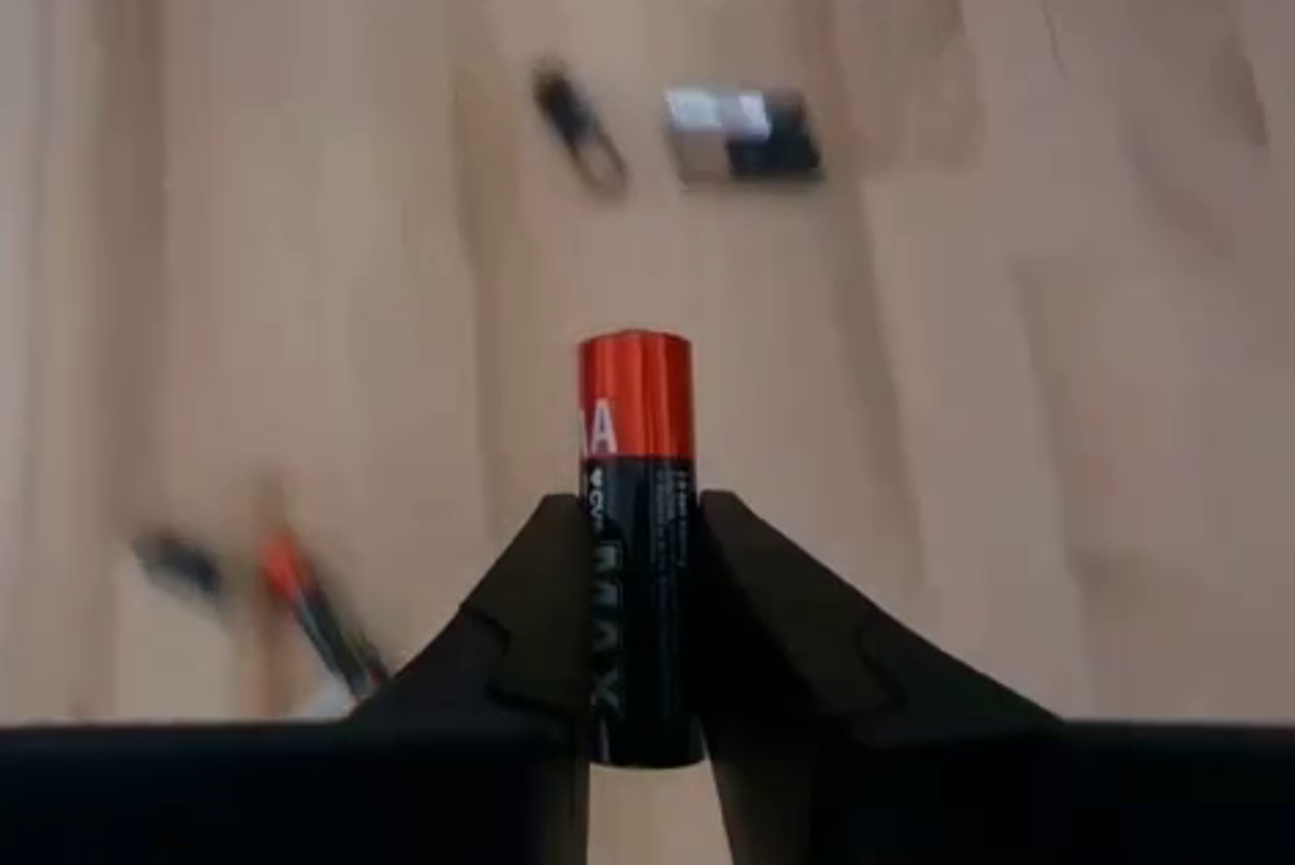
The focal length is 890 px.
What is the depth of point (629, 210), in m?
0.31
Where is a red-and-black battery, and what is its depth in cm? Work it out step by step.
Position in the image: (635, 542)
Edges: (634, 330), (647, 767)
Size in the image = √((647 − 634)² + (767 − 330)²) = 437 px
Actual size ≈ 4.5 cm
Depth = focal length × actual size ÷ size in the image = 890 × 4.5 ÷ 437 = 9.2 cm
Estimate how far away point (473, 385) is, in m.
0.31
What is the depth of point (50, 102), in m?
0.34
